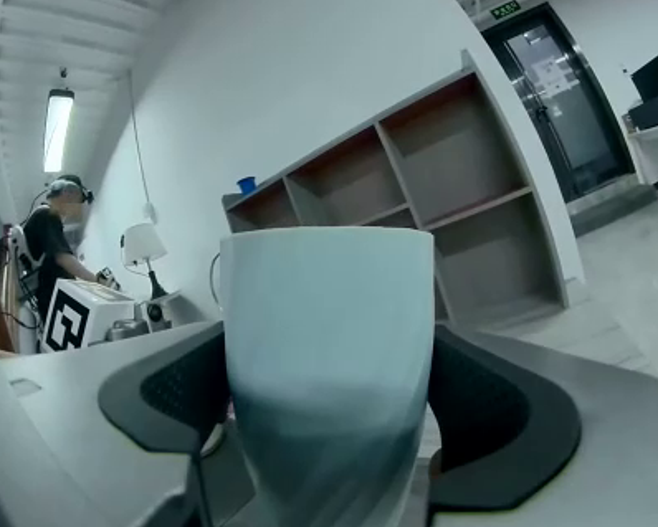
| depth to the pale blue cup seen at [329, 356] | 6.7 centimetres |
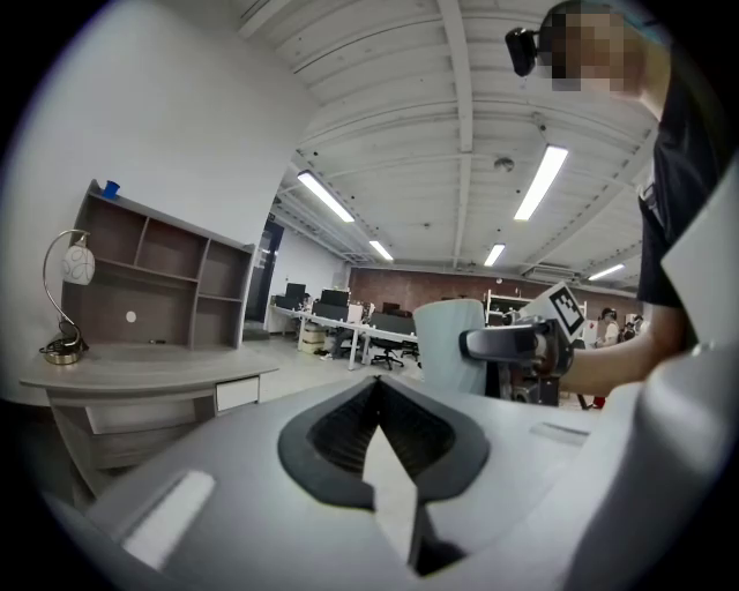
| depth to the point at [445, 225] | 316.1 centimetres |
